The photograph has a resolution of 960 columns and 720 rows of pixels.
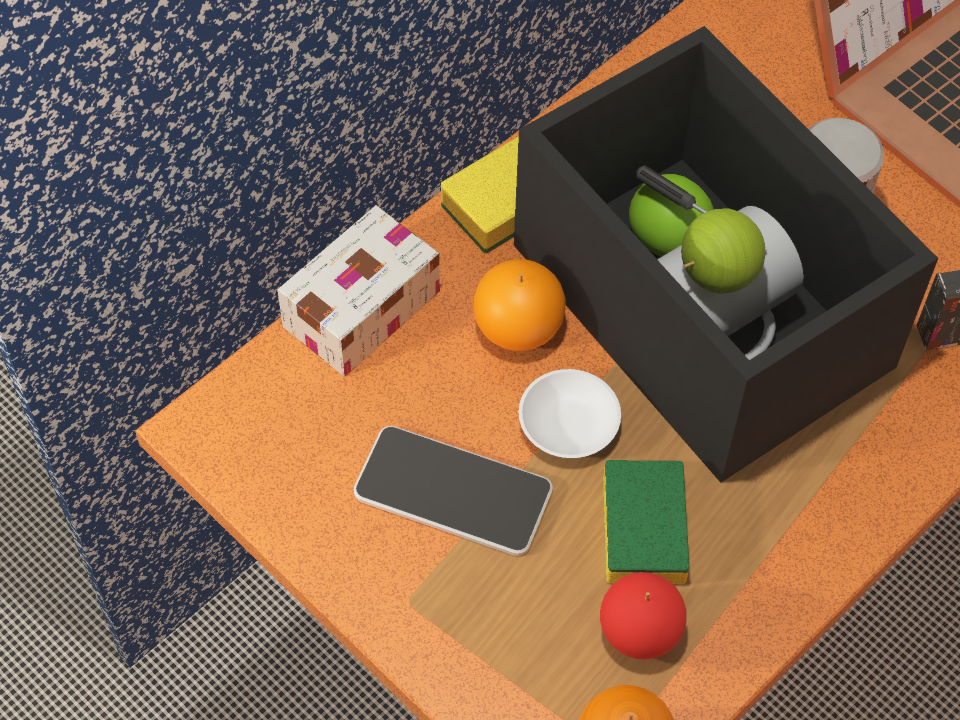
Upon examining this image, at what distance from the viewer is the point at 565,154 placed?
163.2 cm

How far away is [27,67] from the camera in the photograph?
1.522 metres

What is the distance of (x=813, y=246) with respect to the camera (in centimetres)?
165.0

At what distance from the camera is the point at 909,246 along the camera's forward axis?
1.522 meters

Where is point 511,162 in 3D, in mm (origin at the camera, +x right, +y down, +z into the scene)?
(29, -182, 1732)

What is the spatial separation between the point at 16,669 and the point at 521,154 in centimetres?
117.6

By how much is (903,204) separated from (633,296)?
1.137 ft

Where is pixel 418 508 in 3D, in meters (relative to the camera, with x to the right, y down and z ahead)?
(-0.051, 0.124, 1.574)

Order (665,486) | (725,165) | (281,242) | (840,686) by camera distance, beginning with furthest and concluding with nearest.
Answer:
(840,686)
(281,242)
(725,165)
(665,486)

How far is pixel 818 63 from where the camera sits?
184.4 cm

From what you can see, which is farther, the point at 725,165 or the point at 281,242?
the point at 281,242

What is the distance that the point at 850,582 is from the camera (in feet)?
5.095

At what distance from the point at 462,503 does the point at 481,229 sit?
0.266 metres

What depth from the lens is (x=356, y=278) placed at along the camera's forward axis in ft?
5.350

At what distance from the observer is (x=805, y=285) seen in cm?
169.7

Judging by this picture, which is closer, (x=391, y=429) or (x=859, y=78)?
(x=391, y=429)

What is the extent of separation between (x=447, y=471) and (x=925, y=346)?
0.442 metres
